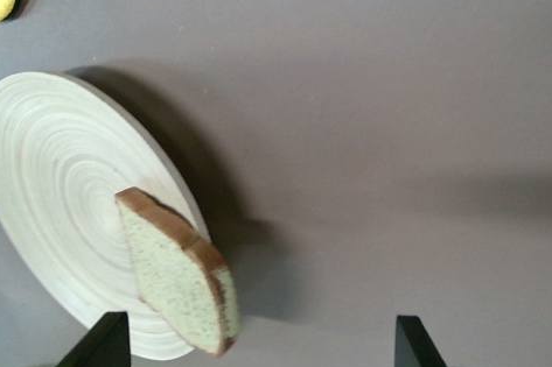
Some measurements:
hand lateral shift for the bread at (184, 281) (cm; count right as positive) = -7
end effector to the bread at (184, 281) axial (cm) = 17
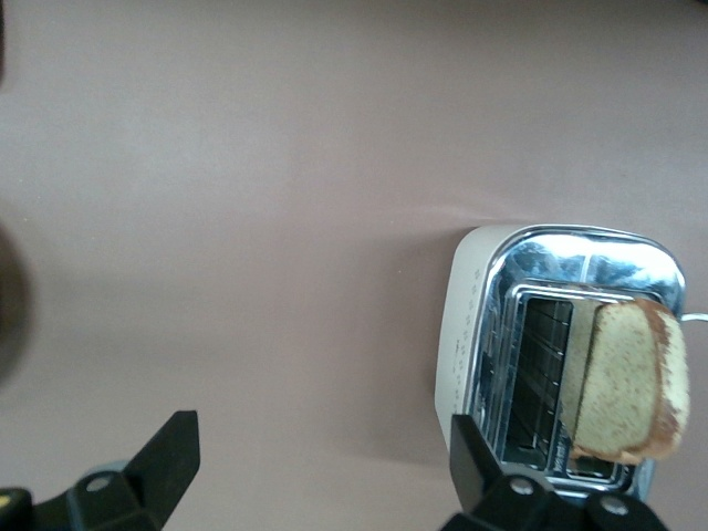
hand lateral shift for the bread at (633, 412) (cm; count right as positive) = 19
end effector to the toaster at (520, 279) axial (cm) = 16
